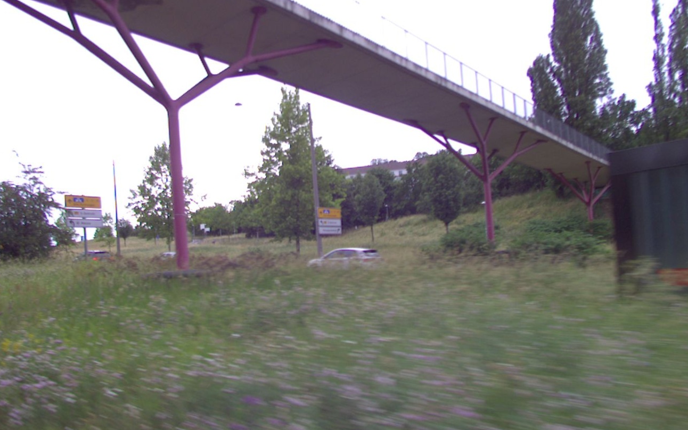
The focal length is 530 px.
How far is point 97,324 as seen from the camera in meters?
7.21

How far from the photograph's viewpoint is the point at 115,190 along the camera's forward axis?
54.1 metres

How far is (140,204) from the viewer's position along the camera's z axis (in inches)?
2130

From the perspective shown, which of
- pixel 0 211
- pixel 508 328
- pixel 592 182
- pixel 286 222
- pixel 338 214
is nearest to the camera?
pixel 508 328

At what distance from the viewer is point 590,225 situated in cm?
4432

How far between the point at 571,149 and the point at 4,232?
32945 mm

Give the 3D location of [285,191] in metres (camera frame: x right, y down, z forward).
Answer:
(-4.28, -1.62, 38.81)

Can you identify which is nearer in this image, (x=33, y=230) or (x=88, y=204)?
(x=33, y=230)

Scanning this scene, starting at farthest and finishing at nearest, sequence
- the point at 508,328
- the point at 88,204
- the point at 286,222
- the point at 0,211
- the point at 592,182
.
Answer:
the point at 592,182 → the point at 286,222 → the point at 88,204 → the point at 0,211 → the point at 508,328

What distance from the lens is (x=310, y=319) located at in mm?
6181

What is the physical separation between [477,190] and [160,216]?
3730cm

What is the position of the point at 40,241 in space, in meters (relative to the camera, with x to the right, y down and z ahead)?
(-16.99, 1.42, 28.62)

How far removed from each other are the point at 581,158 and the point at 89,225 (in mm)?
32408

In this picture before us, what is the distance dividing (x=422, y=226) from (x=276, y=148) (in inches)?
1273

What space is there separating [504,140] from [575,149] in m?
7.21

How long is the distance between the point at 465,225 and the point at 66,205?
4222 cm

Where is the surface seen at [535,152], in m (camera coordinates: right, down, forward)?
(12.23, -3.84, 35.36)

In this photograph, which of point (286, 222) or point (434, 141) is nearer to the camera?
point (434, 141)

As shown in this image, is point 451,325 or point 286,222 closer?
point 451,325

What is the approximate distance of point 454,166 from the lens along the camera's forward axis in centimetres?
4946

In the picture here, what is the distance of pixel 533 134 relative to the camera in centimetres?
3072

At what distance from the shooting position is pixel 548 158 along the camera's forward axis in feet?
124

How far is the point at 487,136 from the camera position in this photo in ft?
99.5
